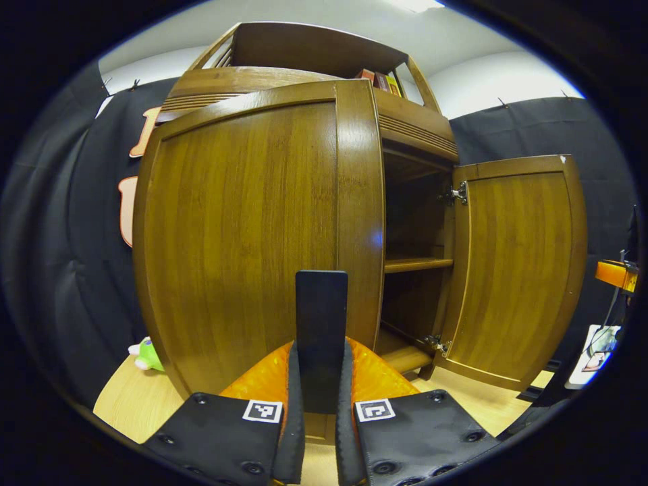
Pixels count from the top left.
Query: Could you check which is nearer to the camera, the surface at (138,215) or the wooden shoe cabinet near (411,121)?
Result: surface at (138,215)
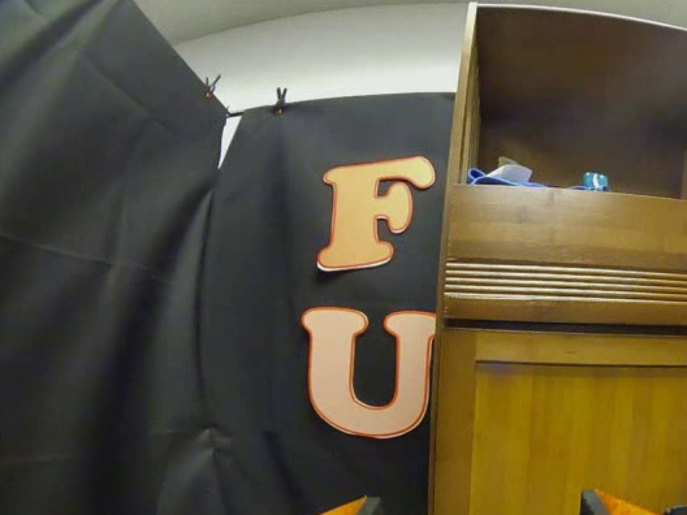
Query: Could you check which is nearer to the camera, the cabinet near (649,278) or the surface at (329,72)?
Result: cabinet near (649,278)
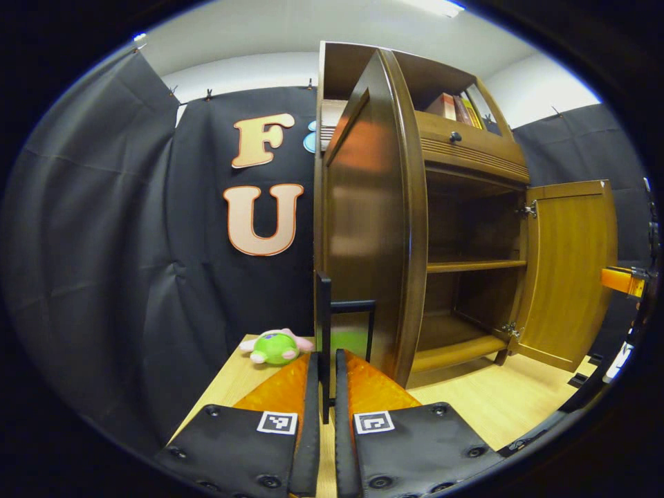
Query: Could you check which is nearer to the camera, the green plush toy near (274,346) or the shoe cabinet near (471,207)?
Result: green plush toy
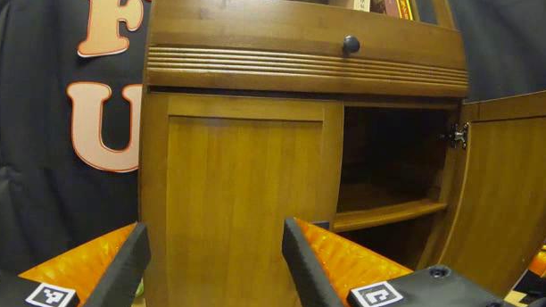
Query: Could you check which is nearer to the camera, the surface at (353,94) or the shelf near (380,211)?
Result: surface at (353,94)
